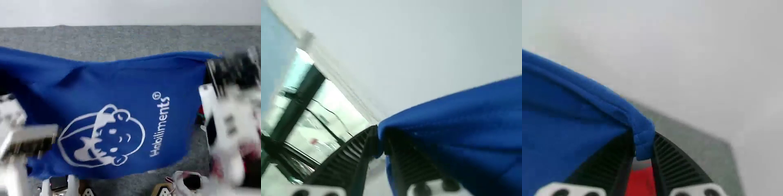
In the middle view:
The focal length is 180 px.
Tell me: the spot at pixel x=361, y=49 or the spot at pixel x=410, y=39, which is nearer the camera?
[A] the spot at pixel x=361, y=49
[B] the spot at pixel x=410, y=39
B

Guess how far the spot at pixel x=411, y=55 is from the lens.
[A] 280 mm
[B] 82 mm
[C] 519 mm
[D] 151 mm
C

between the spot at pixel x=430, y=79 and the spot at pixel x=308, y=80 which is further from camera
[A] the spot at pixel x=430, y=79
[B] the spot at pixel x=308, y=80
B

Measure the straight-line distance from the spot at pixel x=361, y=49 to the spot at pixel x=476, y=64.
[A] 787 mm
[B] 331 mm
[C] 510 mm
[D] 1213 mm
B

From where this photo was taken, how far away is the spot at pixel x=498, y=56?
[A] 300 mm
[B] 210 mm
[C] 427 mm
C

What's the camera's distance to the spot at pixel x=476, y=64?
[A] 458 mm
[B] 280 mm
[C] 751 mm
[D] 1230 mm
A

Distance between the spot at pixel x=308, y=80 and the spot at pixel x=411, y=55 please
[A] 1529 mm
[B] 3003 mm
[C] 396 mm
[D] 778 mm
D

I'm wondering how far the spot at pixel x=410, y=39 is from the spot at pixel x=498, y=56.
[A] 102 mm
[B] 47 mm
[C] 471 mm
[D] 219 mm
D

